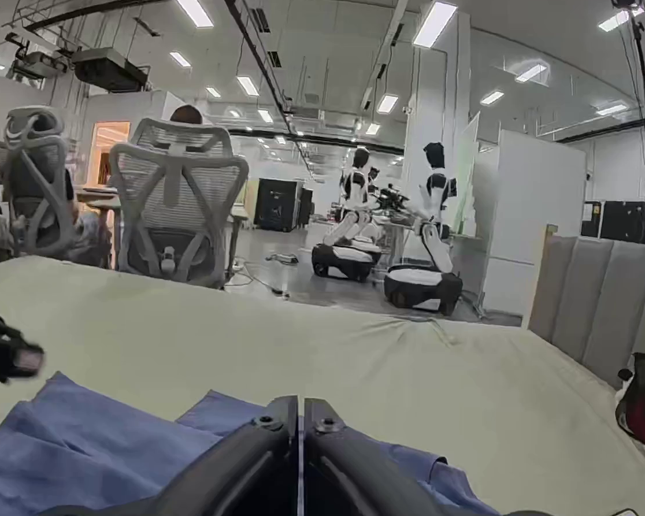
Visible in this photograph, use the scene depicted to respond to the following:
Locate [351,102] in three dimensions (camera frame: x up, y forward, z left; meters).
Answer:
(3.920, 7.709, -0.766)

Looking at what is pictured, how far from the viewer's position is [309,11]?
5.379m

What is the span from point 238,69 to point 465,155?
5.462m

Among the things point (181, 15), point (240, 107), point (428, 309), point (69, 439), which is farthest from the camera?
point (240, 107)

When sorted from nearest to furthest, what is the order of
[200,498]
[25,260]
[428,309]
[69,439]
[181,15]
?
[200,498], [69,439], [25,260], [428,309], [181,15]

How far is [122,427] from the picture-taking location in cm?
33.0

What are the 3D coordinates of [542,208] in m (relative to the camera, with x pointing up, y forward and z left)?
(0.452, 2.627, -2.067)

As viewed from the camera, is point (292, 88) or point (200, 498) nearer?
point (200, 498)

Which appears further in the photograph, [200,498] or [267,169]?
[267,169]

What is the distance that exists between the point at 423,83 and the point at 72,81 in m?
7.443

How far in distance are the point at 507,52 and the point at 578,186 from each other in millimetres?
4762

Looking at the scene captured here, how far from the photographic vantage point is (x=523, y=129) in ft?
21.076

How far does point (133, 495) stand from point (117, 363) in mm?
309

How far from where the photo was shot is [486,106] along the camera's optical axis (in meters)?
6.152

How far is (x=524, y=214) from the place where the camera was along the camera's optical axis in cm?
267.7

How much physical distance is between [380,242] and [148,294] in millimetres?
3557

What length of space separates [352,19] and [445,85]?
228.2cm

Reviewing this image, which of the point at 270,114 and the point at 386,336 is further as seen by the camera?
the point at 270,114

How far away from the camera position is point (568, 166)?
2.505 m

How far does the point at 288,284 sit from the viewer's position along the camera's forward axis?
3.209m

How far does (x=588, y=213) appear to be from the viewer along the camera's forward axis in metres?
3.521

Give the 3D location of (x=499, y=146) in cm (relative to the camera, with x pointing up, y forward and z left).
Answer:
(101.8, 265.1, -164.0)

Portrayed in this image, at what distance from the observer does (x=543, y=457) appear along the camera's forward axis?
36.5 cm
